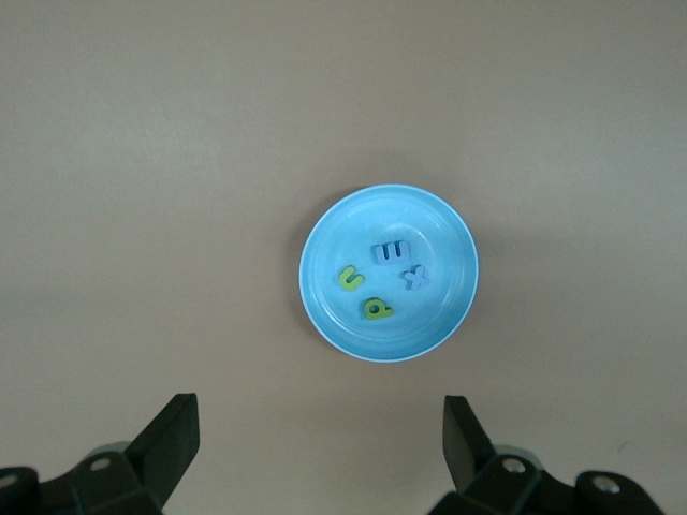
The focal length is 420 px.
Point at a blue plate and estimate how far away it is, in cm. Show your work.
Location: (390, 268)
Edge pixels: (300, 273), (478, 273)
Span in the image = 478 - 300 = 178 px
Real span ≈ 20.0 cm
Depth = focal length * real span / span in the image = 420 * 20.0 / 178 = 47.2 cm
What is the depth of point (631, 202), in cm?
50.4
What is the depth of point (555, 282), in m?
0.510
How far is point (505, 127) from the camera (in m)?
0.472
